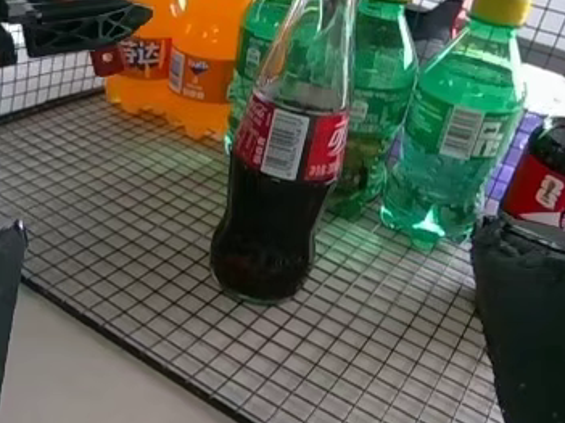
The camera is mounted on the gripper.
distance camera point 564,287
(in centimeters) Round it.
8 cm or so.

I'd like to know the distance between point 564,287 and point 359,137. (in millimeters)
Close to 314 mm.

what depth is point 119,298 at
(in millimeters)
317 mm, roughly.

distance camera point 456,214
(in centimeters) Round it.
Its depth is about 40 cm.

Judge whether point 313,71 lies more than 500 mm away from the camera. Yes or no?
no

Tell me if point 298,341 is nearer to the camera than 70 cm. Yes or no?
yes

